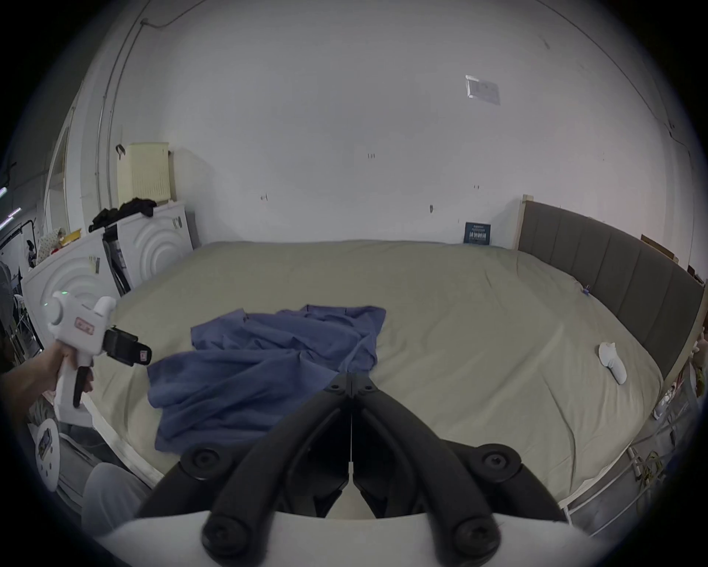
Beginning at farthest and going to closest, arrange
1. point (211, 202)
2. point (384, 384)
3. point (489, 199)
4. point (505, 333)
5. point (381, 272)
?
point (211, 202), point (489, 199), point (381, 272), point (505, 333), point (384, 384)

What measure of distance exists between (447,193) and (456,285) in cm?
68.8

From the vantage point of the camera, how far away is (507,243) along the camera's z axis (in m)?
1.101

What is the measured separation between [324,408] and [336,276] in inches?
24.38

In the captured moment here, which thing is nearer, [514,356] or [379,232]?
[514,356]

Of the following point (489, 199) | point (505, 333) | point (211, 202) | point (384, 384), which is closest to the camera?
point (384, 384)

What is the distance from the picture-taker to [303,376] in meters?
0.306

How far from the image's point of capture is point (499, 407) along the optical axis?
246 mm

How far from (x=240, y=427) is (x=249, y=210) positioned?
1253 mm

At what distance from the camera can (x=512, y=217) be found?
1.026m

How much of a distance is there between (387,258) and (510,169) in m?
0.990

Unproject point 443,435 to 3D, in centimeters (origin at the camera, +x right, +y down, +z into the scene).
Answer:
(12.5, 21.2, 22.6)

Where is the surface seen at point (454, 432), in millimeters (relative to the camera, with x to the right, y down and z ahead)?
(142, 211, 227)

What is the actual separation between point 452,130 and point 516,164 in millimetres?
459

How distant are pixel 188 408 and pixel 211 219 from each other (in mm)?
1392

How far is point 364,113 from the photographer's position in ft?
2.898

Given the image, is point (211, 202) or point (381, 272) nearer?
point (381, 272)

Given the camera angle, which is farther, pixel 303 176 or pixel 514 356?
pixel 303 176

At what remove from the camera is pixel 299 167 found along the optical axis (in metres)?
1.040

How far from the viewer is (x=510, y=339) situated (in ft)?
1.240

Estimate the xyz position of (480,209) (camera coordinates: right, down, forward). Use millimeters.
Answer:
(743, -440, 1041)

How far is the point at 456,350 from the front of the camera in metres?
0.375

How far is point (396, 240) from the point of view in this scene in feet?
3.857
